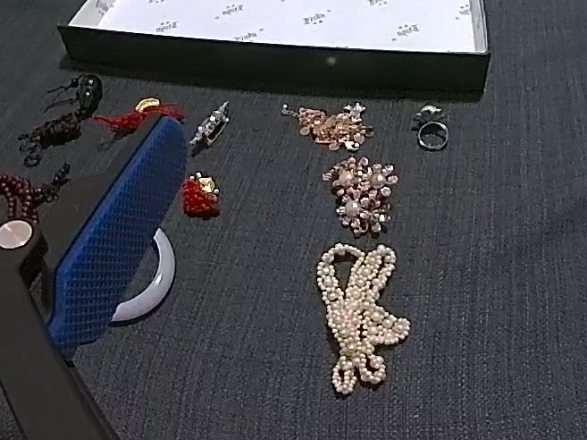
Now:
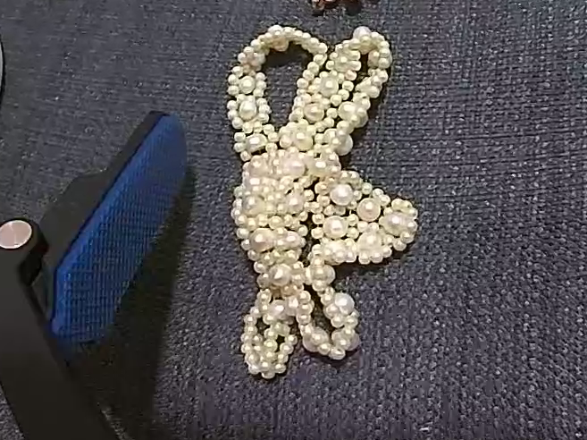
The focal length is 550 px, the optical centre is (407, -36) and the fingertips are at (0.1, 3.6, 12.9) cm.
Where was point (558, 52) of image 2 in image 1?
[475, 255]
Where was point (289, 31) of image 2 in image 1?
[345, 246]
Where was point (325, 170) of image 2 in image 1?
[368, 306]
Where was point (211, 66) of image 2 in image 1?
[303, 262]
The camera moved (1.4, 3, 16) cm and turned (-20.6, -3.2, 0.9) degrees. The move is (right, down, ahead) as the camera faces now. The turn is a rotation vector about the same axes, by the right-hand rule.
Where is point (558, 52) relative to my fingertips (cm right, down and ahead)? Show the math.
In image 1: (475, 255)
Lens distortion: too large to triangulate
Estimated depth ≈ 13.8 cm
Right of the camera = (x - centre x) * depth / focal length = (558 - 407) * 13.8 / 550 = 3.8 cm
Down from the camera = (y - centre y) * depth / focal length = (52 - (-36)) * 13.8 / 550 = 2.2 cm
From the fingertips = (right, down, depth) - fingertips = (3.8, 2.2, 13.8) - (0.1, 3.6, 12.9) = (3.7, -1.4, 0.9) cm
Would closing now pinch that exact spot? maybe
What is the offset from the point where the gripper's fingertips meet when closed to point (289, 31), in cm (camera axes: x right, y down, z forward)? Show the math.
In image 1: (345, 246)
Lens distortion: too large to triangulate
Estimated depth ≈ 13.7 cm
Right of the camera = (x - centre x) * depth / focal length = (289 - 407) * 13.7 / 550 = -2.9 cm
Down from the camera = (y - centre y) * depth / focal length = (31 - (-36)) * 13.7 / 550 = 1.7 cm
From the fingertips = (right, down, depth) - fingertips = (-2.9, 1.7, 13.7) - (0.1, 3.6, 12.9) = (-3.0, -1.9, 0.8) cm
Would closing now pinch that exact spot? maybe
